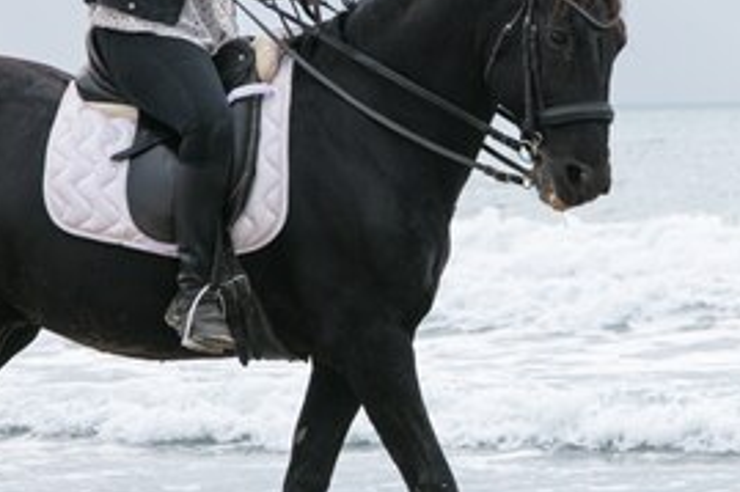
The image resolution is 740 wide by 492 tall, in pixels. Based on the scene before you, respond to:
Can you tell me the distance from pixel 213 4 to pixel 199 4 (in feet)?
0.26

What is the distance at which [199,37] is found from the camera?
14.8 metres

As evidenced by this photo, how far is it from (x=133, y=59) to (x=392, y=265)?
3.14ft

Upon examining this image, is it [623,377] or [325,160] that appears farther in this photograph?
[623,377]

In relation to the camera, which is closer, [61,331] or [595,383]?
[61,331]

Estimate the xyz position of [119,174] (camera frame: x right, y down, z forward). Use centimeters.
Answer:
(-68, -20, 1464)

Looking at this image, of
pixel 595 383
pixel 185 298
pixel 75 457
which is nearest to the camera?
pixel 185 298

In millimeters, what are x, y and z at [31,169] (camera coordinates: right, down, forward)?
(-942, -214, 14900)

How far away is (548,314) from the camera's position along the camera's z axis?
44.4m

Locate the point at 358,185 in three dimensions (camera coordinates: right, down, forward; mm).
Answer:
(-30, -163, 14364)

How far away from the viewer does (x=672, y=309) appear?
4417 cm

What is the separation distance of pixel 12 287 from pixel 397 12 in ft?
4.57

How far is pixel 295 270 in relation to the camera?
14422 mm

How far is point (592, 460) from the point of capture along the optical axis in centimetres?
2779

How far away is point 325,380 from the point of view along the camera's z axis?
14.9 m

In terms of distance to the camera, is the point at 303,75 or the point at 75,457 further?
the point at 75,457

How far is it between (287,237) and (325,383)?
66 cm

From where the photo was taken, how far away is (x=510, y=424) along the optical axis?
97.9 ft

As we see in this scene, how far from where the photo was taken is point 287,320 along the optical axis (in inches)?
575

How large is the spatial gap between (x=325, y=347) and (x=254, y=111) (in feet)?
2.29

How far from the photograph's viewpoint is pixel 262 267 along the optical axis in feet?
47.6

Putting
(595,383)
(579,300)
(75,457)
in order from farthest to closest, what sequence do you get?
(579,300) > (595,383) > (75,457)

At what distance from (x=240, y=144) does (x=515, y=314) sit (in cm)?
3085
